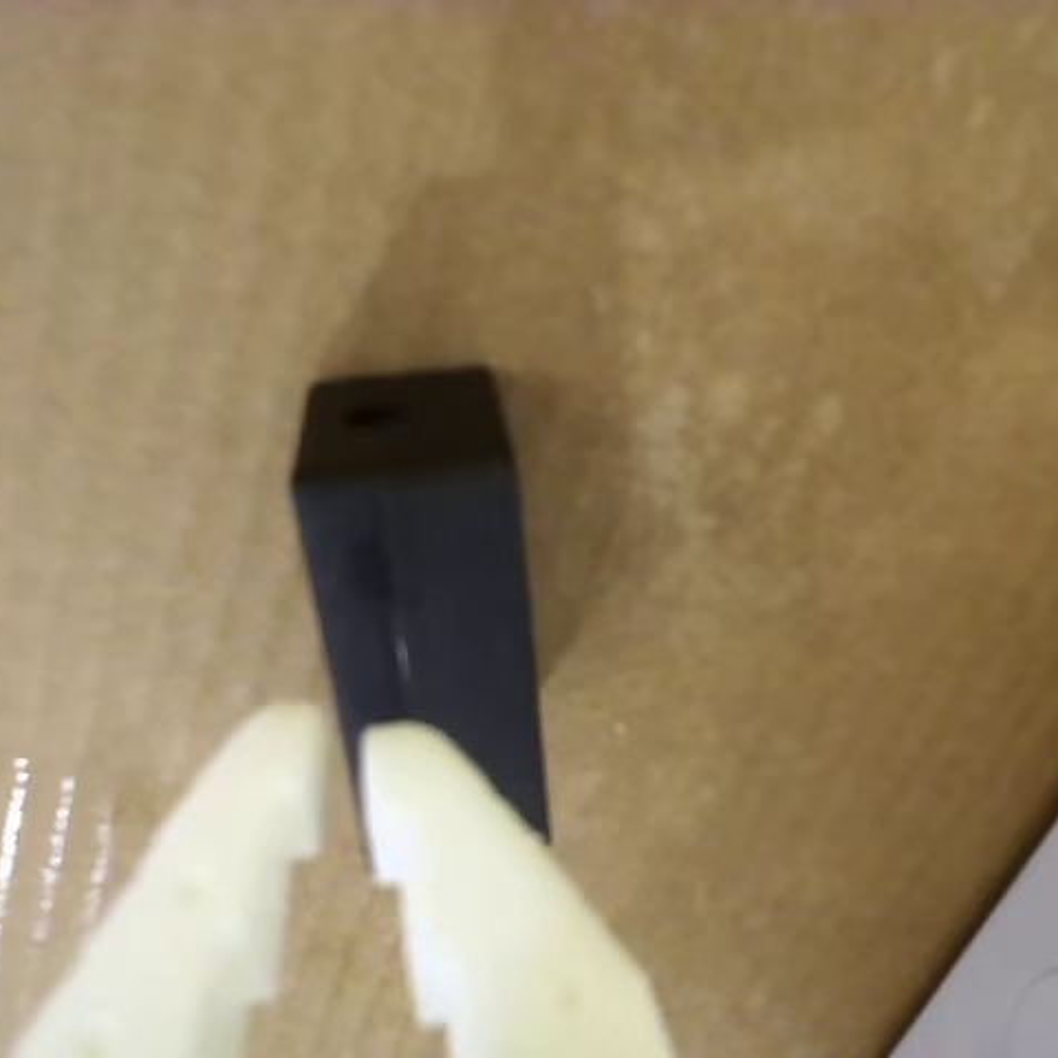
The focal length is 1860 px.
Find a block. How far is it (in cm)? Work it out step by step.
Position in the image: (424, 576)
Endpoints: (321, 621), (530, 600)
Apparent size = √((530 − 321)² + (621 − 600)²) = 210 px
Actual size ≈ 1.5 cm
Depth = focal length × actual size / apparent size = 1860 × 1.5 / 210 = 13.3 cm
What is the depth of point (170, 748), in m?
0.160
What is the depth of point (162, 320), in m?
0.144
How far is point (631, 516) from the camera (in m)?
0.153
